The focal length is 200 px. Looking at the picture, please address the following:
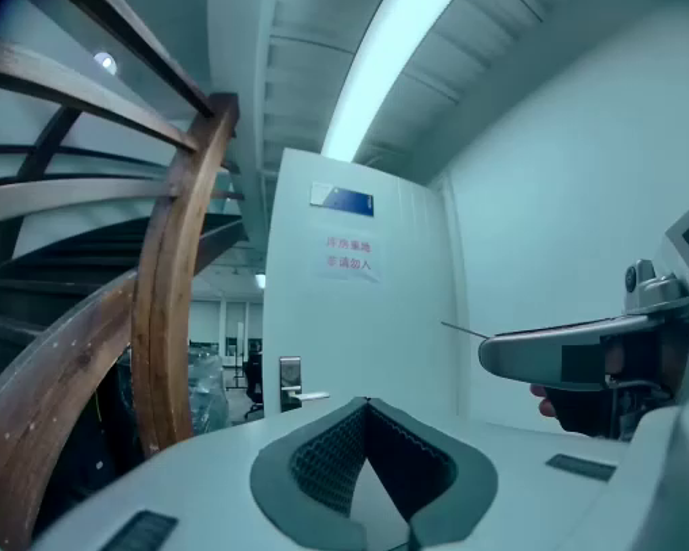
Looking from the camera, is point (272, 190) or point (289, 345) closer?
point (289, 345)

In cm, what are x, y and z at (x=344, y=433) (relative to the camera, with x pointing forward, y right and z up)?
(7.6, -0.1, -7.0)

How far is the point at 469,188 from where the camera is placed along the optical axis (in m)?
0.903

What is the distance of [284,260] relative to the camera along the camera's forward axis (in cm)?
71.8

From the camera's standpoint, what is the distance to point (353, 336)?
0.726 meters

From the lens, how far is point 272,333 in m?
0.645

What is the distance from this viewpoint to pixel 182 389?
54.6 cm

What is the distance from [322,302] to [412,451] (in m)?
0.671

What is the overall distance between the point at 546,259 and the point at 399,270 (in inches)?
22.74

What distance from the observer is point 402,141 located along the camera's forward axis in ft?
4.486

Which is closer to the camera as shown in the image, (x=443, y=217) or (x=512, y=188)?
(x=512, y=188)

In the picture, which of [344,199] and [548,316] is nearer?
[548,316]

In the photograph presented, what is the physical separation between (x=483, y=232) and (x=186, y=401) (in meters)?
1.388

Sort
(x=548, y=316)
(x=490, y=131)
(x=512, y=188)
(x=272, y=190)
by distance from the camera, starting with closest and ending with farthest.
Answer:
(x=548, y=316)
(x=512, y=188)
(x=490, y=131)
(x=272, y=190)

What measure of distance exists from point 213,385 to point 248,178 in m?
1.444

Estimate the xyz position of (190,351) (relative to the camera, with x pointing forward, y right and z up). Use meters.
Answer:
(1.072, -0.971, -0.442)

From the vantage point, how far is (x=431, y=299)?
875 mm

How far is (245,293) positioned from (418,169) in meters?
3.463

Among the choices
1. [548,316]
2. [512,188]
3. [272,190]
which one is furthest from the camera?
[272,190]

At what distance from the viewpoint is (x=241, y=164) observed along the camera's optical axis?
1.294 meters

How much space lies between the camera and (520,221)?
0.648 meters

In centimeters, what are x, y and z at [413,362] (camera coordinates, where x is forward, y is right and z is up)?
(77.4, 28.7, -36.1)

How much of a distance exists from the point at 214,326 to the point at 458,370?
4381 millimetres
